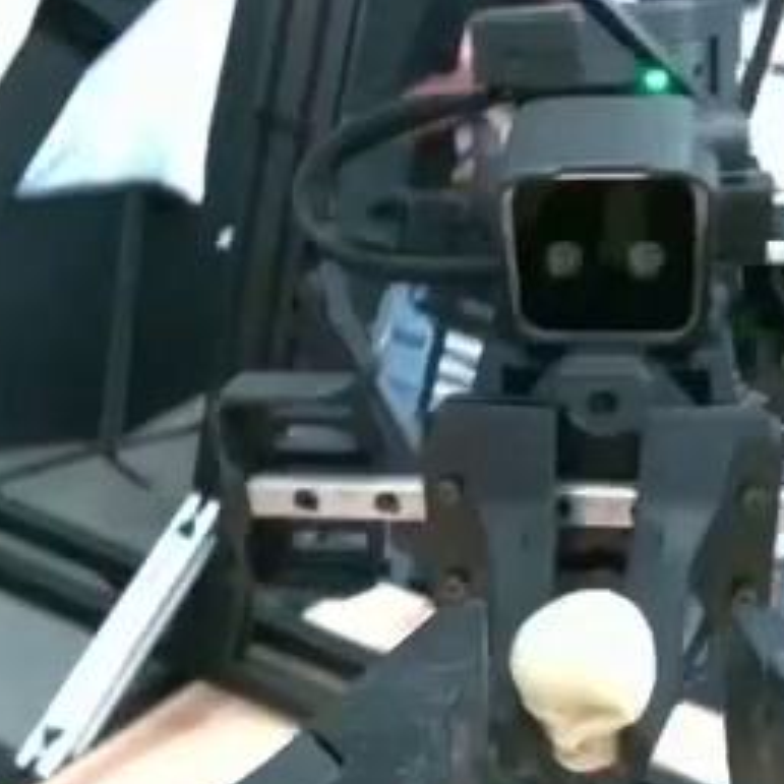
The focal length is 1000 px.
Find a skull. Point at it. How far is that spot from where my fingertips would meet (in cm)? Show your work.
Where the fingertips would meet: pixel (624, 661), depth ~ 10.9 cm
Skull: pixel (581, 651), depth ~ 14.9 cm
Ahead = object depth - fingertip depth = 14.9 - 10.9 = 4.0 cm
Right of the fingertips ~ -0.3 cm
Down from the fingertips ~ 0.5 cm
Total distance = sqrt(ahead**2 + right**2 + down**2) = sqrt(4.0**2 + (-0.3)**2 + 0.5**2) = 4.0 cm
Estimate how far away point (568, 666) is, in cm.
14.9
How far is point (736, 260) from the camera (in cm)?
22.2
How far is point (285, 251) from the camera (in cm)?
48.2
